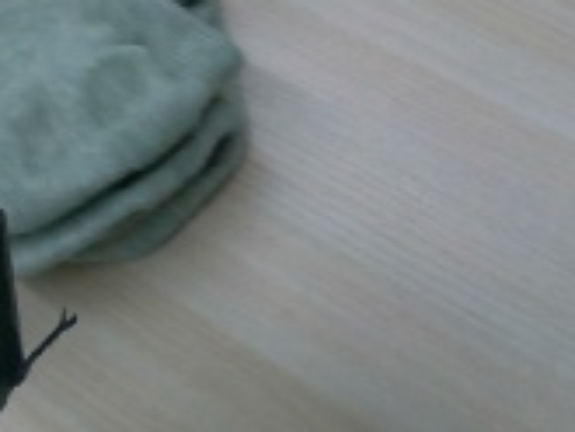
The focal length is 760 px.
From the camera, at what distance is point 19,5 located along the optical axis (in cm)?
18.8

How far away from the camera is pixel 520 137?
0.582ft

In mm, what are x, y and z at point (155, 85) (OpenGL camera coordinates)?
(-27, 27, -158)

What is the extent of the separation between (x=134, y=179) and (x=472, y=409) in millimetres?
84

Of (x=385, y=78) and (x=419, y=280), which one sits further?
(x=385, y=78)

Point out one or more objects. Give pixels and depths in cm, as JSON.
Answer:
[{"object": "sock", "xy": [54, 109], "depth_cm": 15.8}]

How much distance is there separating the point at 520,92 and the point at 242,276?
8.1 centimetres

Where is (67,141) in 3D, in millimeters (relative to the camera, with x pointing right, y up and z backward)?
(-44, 15, -154)

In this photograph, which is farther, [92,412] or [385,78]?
[385,78]

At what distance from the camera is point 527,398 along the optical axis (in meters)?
0.155

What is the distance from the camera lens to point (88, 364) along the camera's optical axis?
6.59 inches

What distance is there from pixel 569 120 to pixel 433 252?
0.047 meters

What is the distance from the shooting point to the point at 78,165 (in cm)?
14.9

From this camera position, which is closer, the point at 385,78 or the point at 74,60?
the point at 74,60

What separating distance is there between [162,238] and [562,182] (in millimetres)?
93

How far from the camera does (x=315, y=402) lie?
0.159 meters

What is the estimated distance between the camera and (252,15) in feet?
0.651

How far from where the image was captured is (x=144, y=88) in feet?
0.518
